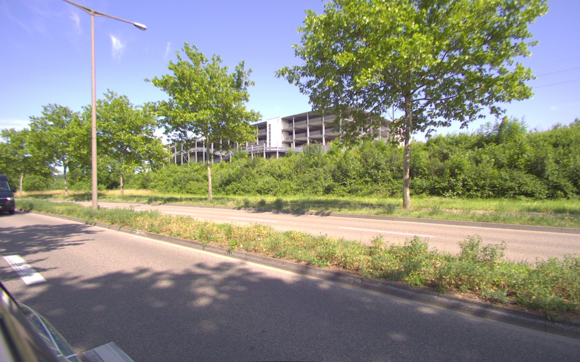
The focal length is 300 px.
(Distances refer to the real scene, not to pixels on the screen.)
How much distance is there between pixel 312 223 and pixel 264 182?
2423 centimetres

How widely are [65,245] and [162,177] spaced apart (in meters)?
57.9

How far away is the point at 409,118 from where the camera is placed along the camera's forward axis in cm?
1385

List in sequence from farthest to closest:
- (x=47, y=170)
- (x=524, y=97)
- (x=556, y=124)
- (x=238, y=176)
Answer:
(x=47, y=170) > (x=238, y=176) > (x=556, y=124) > (x=524, y=97)

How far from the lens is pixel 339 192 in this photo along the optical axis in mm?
28557

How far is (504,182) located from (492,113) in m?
8.68

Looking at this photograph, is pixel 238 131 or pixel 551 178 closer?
pixel 551 178

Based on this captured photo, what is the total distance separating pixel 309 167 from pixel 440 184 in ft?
55.1

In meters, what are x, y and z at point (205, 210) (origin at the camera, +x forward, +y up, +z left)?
(19.08, -1.90, 5.05)

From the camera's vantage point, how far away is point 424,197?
22.2 meters

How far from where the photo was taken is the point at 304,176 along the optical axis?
1375 inches

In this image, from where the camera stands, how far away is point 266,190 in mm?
35297

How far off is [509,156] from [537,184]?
3.65 m

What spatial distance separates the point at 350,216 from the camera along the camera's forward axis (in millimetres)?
13333

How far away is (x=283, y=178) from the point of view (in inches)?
1427

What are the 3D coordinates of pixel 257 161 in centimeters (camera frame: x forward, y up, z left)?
(4546, 274, 422)

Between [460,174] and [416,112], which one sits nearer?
[416,112]

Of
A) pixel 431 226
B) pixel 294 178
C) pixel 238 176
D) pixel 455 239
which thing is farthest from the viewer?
pixel 238 176

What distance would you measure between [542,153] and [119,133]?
3740 centimetres

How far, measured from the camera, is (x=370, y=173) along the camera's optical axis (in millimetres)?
28398

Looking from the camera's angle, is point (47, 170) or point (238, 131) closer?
point (238, 131)

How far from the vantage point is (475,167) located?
2140 centimetres

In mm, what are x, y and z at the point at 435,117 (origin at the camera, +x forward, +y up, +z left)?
(15332, 3096, -7640)
